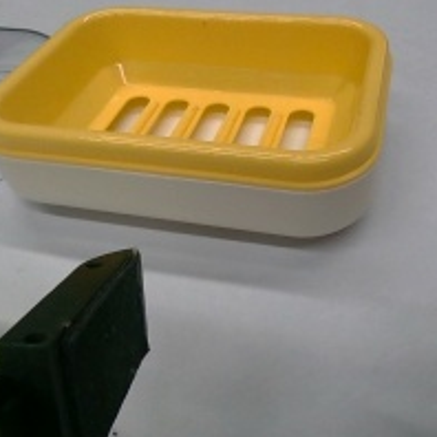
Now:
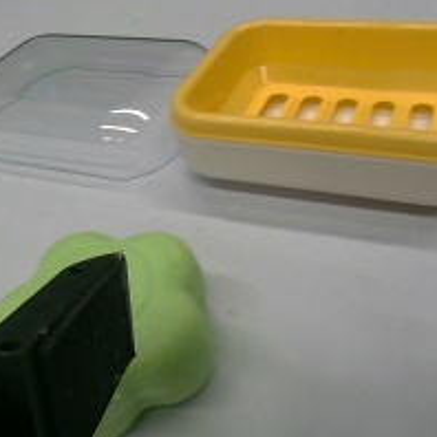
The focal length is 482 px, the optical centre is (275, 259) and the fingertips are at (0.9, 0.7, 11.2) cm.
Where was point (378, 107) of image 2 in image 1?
[252, 113]
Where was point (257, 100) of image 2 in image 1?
[112, 104]
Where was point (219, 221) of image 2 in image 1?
[48, 259]
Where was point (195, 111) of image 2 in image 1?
[13, 123]
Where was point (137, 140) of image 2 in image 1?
out of view
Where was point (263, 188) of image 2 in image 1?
[109, 215]
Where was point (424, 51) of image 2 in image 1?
[302, 49]
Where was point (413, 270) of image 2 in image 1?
[278, 319]
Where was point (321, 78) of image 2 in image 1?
[188, 78]
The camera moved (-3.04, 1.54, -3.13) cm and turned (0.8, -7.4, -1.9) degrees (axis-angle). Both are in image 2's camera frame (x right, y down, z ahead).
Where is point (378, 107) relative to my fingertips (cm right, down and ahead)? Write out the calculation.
Match in image 1: (252, 113)
Lens distortion: small
Without the rotation = (252, 113) rotated by (-0.8, 7.4, 1.9) degrees = (319, 120)
Disparity in x = 319 - 378 = -59 px
Pixels from centre = 319 - 275 = 44 px
Depth = (focal length × move right - pixels from centre × move ahead) / disparity = (482 × (-3.04) - 44 × (-3.13)) / (-59) = (-1465.28 - (-137.72)) / (-59) = -1327.56 / (-59) = 22.5 cm
Right of the camera = (x - centre x) × depth / focal length = (378 - 275) × 22.5 / 482 = 4.8 cm
Down from the camera = (y - centre y) × depth / focal length = (107 - 259) × 22.5 / 482 = -7.1 cm
Offset = (right, down, depth) - fingertips = (4.8, -7.1, 22.5) - (0.9, 0.7, 11.2) = (3.9, -7.8, 11.3) cm
Would the fingertips close on that exact spot? no
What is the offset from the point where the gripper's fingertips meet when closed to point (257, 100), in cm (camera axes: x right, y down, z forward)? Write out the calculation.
Match in image 1: (112, 104)
Lens distortion: small
Without the rotation = (112, 104) rotated by (-0.8, 7.4, 1.9) degrees = (184, 112)
Disparity in x = 184 - 257 = -73 px
Pixels from centre = 184 - 275 = -91 px
Depth = (focal length × move right - pixels from centre × move ahead) / disparity = (482 × (-3.04) - (-91) × (-3.13)) / (-73) = (-1465.28 - 284.83) / (-73) = -1750.11 / (-73) = 24.0 cm
Right of the camera = (x - centre x) × depth / focal length = (257 - 275) × 24.0 / 482 = -0.9 cm
Down from the camera = (y - centre y) × depth / focal length = (100 - 259) × 24.0 / 482 = -7.9 cm
Offset = (right, down, depth) - fingertips = (-0.9, -7.9, 24.0) - (0.9, 0.7, 11.2) = (-1.8, -8.6, 12.8) cm
Would the fingertips close on that exact spot? no
